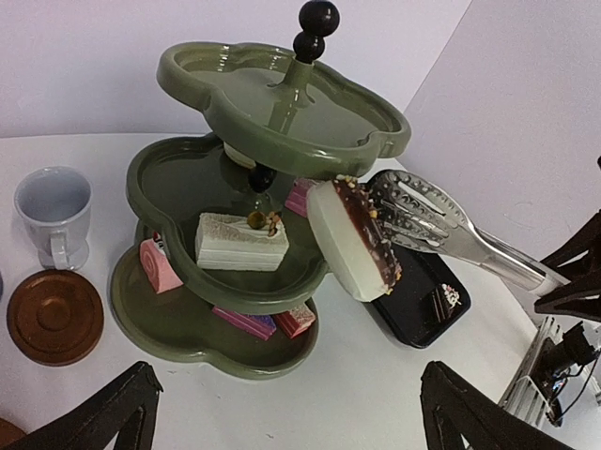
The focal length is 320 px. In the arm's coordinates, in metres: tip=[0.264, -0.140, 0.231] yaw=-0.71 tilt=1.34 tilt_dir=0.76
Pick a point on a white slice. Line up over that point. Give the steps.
White slice: pixel (345, 252)
Where the gripper would land: below the picture
Error right in the picture ≈ 0.022 m
Error up in the picture ≈ 0.061 m
Picture right, in the arm's axes = (cos(yaw), sin(yaw)) = (cos(-0.71), sin(-0.71)) = (0.758, -0.652)
Picture up, in the arm's axes = (-sin(yaw), cos(yaw)) = (0.652, 0.758)
Move = error right · picture right + error up · picture up = 0.022 · (0.758, -0.652) + 0.061 · (0.652, 0.758) = (0.056, 0.032) m
New position = tip + move = (0.264, -0.140) + (0.056, 0.032) = (0.320, -0.108) m
Length of the move = √(0.056² + 0.032²) = 0.064 m
Lined up to begin with (within 0.02 m)? 0.064 ≥ 0.02, so no
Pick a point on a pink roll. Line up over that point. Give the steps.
Pink roll: pixel (161, 276)
Where the gripper would land: below the picture
Error right in the picture ≈ -0.068 m
Error up in the picture ≈ 0.166 m
Picture right, in the arm's axes = (cos(yaw), sin(yaw)) = (cos(-0.71), sin(-0.71)) = (0.758, -0.652)
Picture up, in the arm's axes = (-sin(yaw), cos(yaw)) = (0.652, 0.758)
Move = error right · picture right + error up · picture up = -0.068 · (0.758, -0.652) + 0.166 · (0.652, 0.758) = (0.057, 0.170) m
New position = tip + move = (0.264, -0.140) + (0.057, 0.170) = (0.321, 0.030) m
Length of the move = √(0.057² + 0.170²) = 0.179 m
Lined up to begin with (within 0.02 m)? 0.179 ≥ 0.02, so no
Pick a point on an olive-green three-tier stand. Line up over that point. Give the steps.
Olive-green three-tier stand: pixel (272, 102)
Where the gripper would land: below the picture
Error right in the picture ≈ -0.023 m
Error up in the picture ≈ 0.180 m
Picture right, in the arm's axes = (cos(yaw), sin(yaw)) = (cos(-0.71), sin(-0.71)) = (0.758, -0.652)
Picture up, in the arm's axes = (-sin(yaw), cos(yaw)) = (0.652, 0.758)
Move = error right · picture right + error up · picture up = -0.023 · (0.758, -0.652) + 0.180 · (0.652, 0.758) = (0.100, 0.151) m
New position = tip + move = (0.264, -0.140) + (0.100, 0.151) = (0.364, 0.011) m
Length of the move = √(0.100² + 0.151²) = 0.181 m
Lined up to begin with (within 0.02 m)? 0.181 ≥ 0.02, so no
